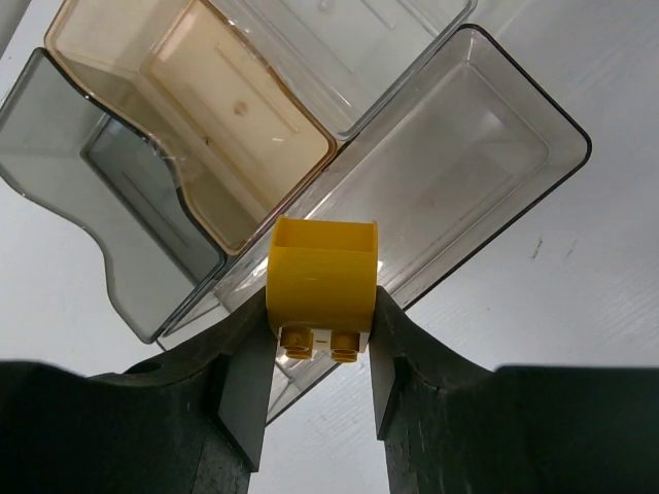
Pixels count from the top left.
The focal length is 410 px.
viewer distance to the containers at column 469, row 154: 231 mm
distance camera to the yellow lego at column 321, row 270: 122 mm
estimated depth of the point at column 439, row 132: 233 mm
